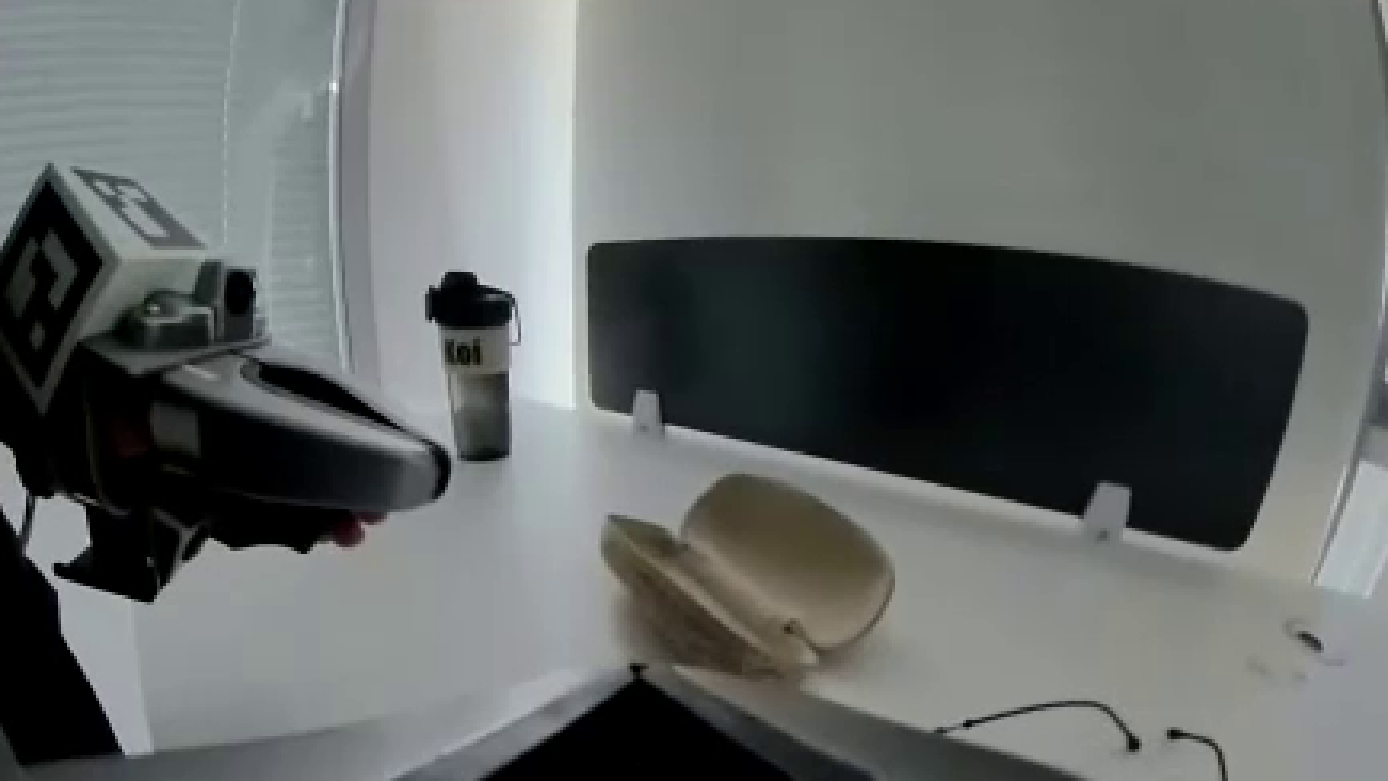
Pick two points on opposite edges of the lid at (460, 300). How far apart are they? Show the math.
True size ≈ 9.5 cm
Endpoints: (426, 300), (513, 300)
Size in the image = 513 − 426 = 87 px
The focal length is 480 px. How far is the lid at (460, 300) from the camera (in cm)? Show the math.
Distance = focal length × true size / size in the image = 480 × 9.5 / 87 = 52.4 cm
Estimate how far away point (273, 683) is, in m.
0.224
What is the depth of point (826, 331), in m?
0.487
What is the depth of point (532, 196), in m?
0.841
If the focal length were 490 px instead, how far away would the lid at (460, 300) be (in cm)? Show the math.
Distance = focal length × true size / size in the image = 490 × 9.5 / 87 = 53.5 cm
